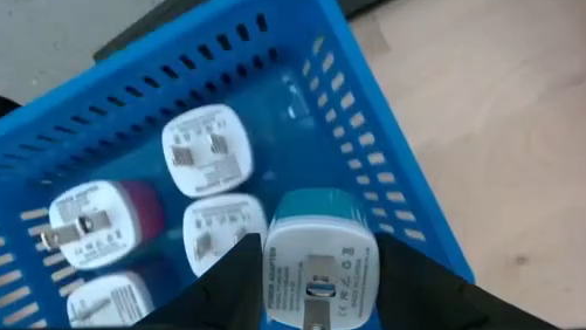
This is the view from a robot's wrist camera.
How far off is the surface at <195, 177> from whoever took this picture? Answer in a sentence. From the viewpoint of this photo, the surface at <195, 177> is 12.9 centimetres away.
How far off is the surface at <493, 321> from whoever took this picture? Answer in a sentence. From the viewpoint of this photo, the surface at <493, 321> is 6.0 centimetres away.
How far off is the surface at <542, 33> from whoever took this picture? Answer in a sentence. From the viewpoint of this photo, the surface at <542, 33> is 16.0 centimetres away.
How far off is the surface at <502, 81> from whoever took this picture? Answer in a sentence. From the viewpoint of this photo, the surface at <502, 81> is 16.0 centimetres away.
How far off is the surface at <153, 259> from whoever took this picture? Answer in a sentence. From the viewpoint of this photo, the surface at <153, 259> is 15.8 centimetres away.
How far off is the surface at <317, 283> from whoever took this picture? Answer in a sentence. From the viewpoint of this photo, the surface at <317, 283> is 9.0 centimetres away.
